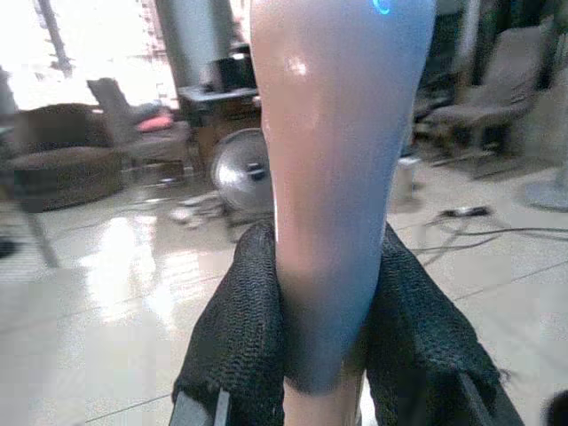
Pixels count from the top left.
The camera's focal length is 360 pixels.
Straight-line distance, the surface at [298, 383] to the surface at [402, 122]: 2.3 inches.
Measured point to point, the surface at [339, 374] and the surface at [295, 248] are 1.3 inches apart.
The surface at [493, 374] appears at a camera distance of 2.8 inches.
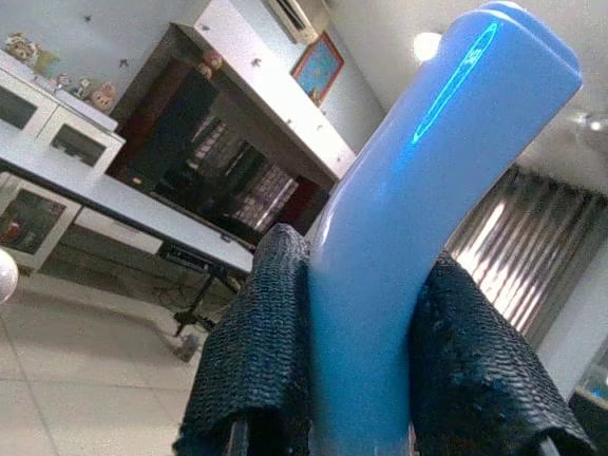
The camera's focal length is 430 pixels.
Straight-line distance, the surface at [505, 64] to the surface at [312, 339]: 2.3 inches.
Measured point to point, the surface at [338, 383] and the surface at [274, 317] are 0.8 inches apart.
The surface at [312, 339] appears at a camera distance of 3.0 inches.
